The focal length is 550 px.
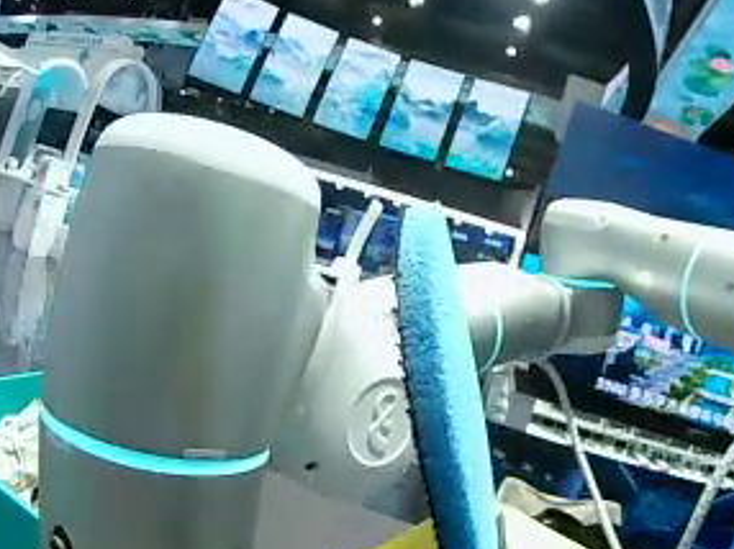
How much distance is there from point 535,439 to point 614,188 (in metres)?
1.164

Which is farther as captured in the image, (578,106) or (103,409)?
(578,106)

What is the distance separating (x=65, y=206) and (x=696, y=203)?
548.0 cm

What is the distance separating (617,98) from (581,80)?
2.489 ft

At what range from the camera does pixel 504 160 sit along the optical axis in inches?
239.59

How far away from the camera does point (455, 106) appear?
6257 millimetres

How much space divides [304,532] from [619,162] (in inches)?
79.74

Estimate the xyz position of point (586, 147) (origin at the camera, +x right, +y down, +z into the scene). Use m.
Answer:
(0.939, -0.576, 2.209)

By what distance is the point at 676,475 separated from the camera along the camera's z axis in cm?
195.7

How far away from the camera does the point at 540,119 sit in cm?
605.8

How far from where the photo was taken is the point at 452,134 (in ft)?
20.520

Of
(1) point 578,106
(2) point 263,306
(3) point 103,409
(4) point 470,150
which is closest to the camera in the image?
(3) point 103,409

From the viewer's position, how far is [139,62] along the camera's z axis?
545.8 cm

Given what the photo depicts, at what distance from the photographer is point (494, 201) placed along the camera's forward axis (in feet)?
20.094

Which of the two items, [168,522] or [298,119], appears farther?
[298,119]

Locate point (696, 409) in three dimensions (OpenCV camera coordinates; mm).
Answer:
(1441, 598, 2035)

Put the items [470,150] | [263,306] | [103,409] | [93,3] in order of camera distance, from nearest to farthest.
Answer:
[103,409]
[263,306]
[470,150]
[93,3]

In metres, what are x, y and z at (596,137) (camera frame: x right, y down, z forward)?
(0.982, -0.625, 2.193)

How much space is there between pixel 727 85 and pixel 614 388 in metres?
3.747

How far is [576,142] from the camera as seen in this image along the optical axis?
2225mm

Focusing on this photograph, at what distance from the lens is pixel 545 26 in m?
5.375

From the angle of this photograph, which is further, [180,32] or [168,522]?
[180,32]

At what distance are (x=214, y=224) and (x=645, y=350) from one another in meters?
2.366
